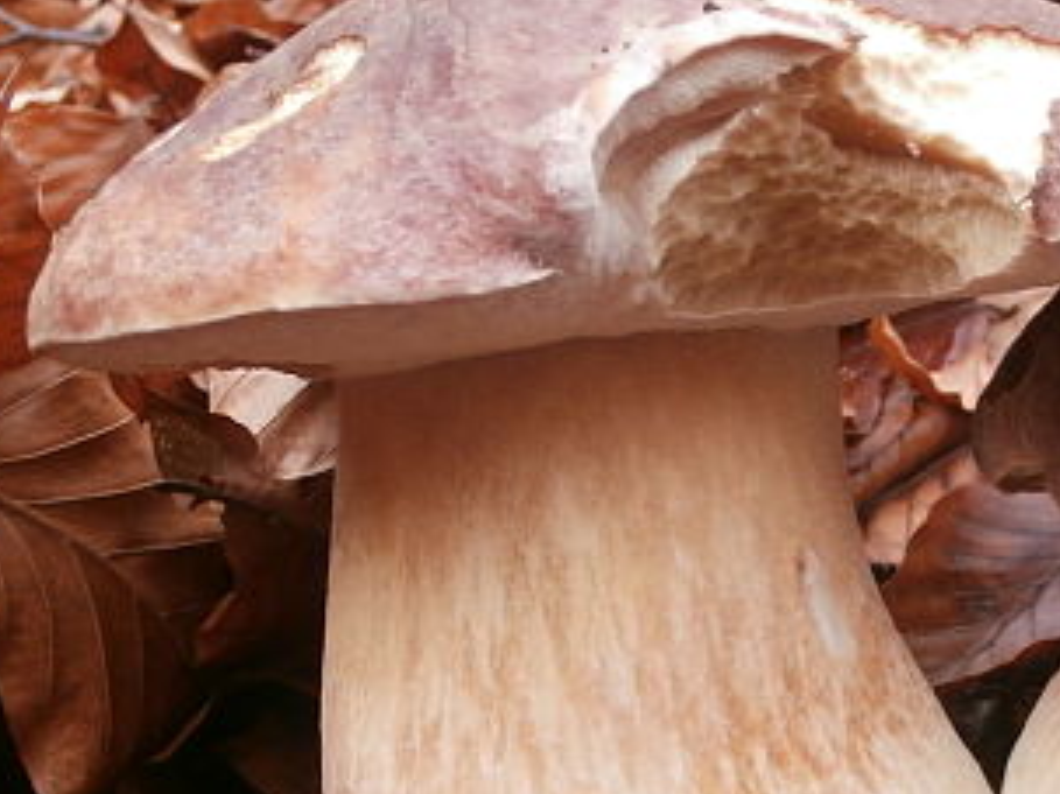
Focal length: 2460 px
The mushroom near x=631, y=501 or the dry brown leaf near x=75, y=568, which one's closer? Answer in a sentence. The mushroom sits closer.
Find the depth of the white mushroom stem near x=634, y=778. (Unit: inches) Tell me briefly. 11.6in, roughly.
